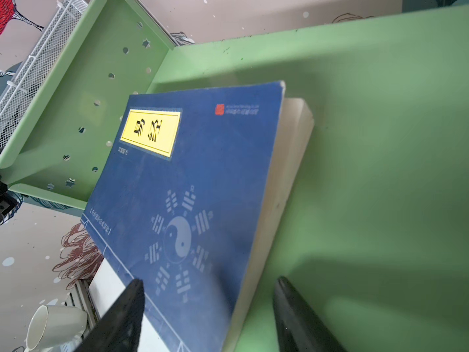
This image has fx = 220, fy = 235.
Q1. If this photo were flipped upside down, would the book at pixel (185, 207) appear below the yellow label at pixel (150, 130)?
A1. No.

Q2. Trimming the picture strip by strip from its bottom, does the book at pixel (185, 207) survive longer than the yellow label at pixel (150, 130)?
A2. No.

